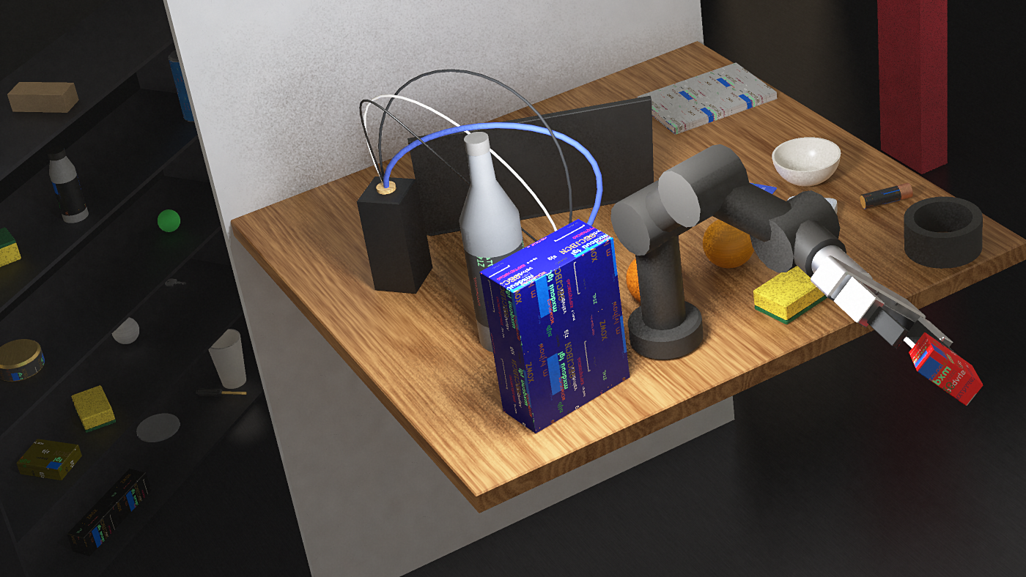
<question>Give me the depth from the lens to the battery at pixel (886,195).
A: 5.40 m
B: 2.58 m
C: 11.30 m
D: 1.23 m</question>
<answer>B</answer>
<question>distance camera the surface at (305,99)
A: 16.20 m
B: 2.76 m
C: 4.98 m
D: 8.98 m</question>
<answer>B</answer>
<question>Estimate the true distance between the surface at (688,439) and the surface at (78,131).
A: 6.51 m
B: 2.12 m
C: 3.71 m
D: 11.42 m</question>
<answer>B</answer>
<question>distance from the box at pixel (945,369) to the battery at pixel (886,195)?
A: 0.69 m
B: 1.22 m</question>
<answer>A</answer>
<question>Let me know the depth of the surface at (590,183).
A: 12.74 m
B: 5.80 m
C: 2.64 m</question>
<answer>C</answer>
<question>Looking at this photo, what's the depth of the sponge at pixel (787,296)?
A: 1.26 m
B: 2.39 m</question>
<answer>B</answer>
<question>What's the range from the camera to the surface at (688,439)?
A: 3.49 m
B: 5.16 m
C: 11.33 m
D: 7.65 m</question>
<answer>A</answer>
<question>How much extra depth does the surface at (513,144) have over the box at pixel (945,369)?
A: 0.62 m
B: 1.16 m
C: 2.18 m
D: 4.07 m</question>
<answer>A</answer>
